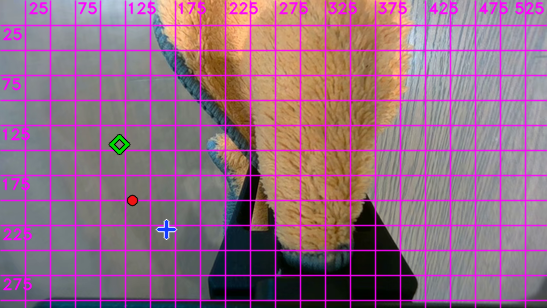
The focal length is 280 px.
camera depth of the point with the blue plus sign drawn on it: 350 millimetres
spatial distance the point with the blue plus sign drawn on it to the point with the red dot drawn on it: 55 millimetres
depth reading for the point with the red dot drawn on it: 336 millimetres
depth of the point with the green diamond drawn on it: 308 millimetres
